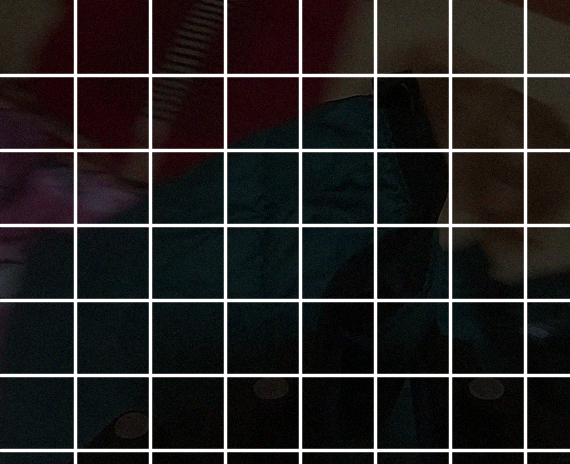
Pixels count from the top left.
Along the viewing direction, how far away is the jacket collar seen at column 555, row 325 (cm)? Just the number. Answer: 32.1
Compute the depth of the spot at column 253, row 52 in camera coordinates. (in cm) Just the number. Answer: 36.4
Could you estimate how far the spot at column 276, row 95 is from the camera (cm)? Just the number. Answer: 36.2
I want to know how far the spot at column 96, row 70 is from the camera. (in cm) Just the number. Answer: 33.6
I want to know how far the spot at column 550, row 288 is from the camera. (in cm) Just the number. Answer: 33.3
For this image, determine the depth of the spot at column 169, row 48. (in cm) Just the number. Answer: 35.5
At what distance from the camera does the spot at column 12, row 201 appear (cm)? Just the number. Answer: 33.5
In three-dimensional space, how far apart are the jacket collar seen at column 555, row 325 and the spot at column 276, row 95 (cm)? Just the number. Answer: 30.3
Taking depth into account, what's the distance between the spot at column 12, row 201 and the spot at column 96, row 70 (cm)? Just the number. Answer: 12.9
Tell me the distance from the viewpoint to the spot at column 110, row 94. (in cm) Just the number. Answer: 34.3
